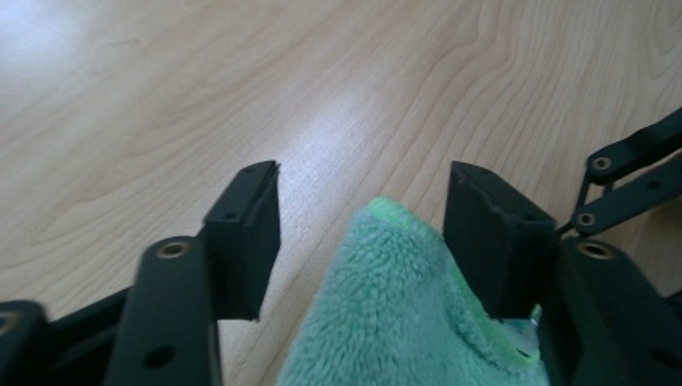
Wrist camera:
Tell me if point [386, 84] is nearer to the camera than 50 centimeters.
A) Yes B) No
A
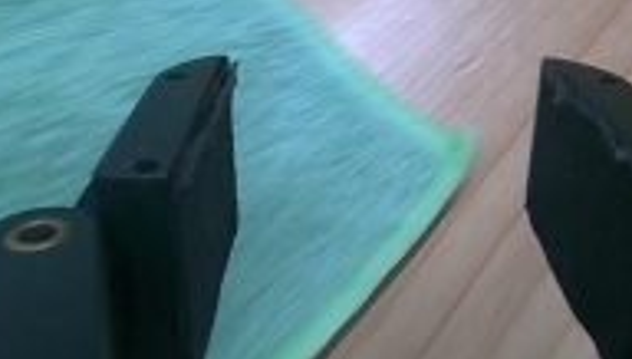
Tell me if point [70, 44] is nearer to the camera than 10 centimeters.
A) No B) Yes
A
